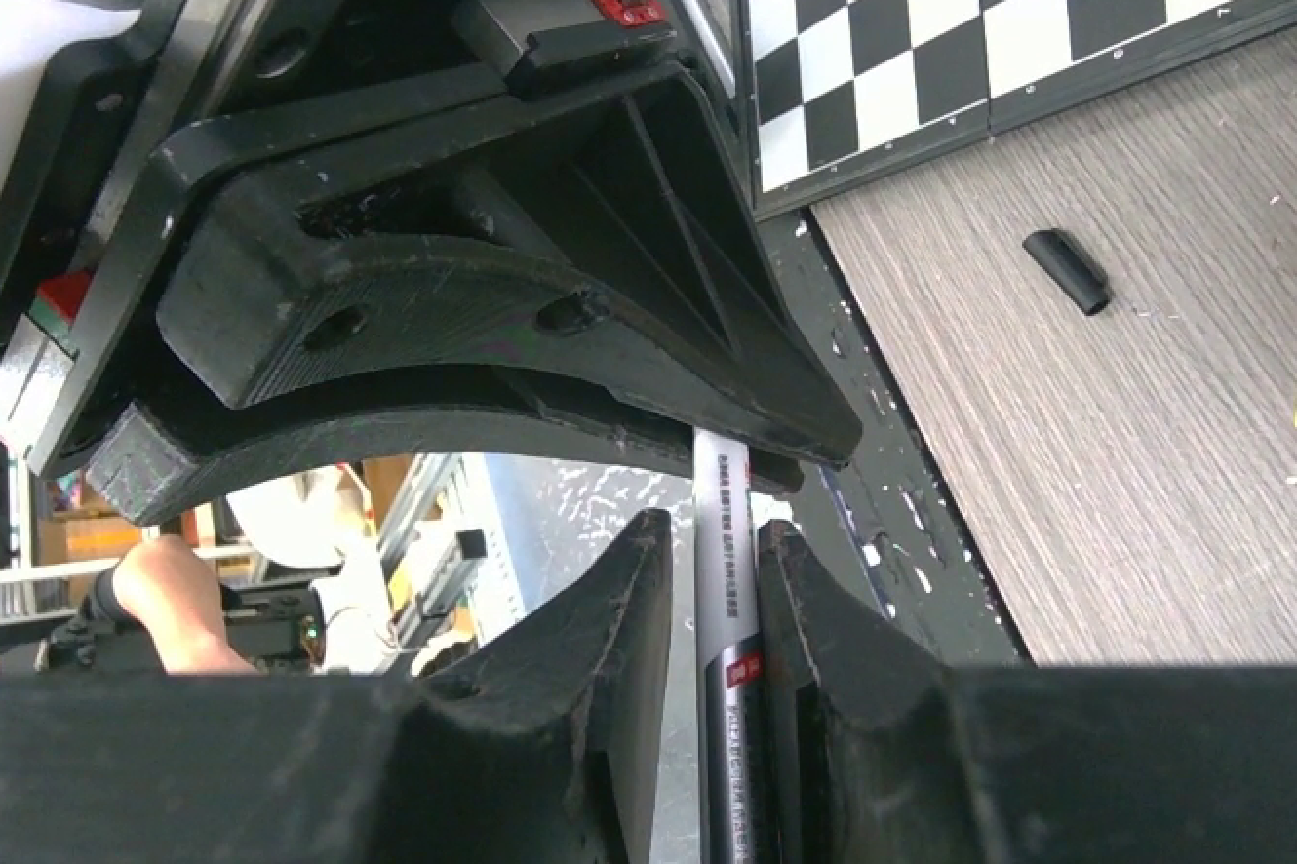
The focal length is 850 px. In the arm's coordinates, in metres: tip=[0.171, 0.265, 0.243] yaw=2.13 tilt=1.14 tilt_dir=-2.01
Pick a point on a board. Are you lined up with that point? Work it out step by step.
Board: at (913, 49)
Going straight down, the gripper lands at: (1223, 476)
Error right in the image ≈ -0.116 m
Error up in the image ≈ 0.184 m
Image right, in the arm's axes = (cos(yaw), sin(yaw)) = (cos(2.13), sin(2.13)) = (-0.531, 0.848)
Image up, in the arm's axes = (-sin(yaw), cos(yaw)) = (-0.848, -0.531)
Move = error right * image right + error up * image up = -0.116 * (-0.531, 0.848) + 0.184 * (-0.848, -0.531) = (-0.094, -0.196) m
New position = tip + move = (0.171, 0.265) + (-0.094, -0.196) = (0.077, 0.069) m
Length of the move = sqrt((-0.094)^2 + (-0.196)^2) = 0.217 m
Lined up (within 0.02 m)? 0.217 >= 0.02, so no
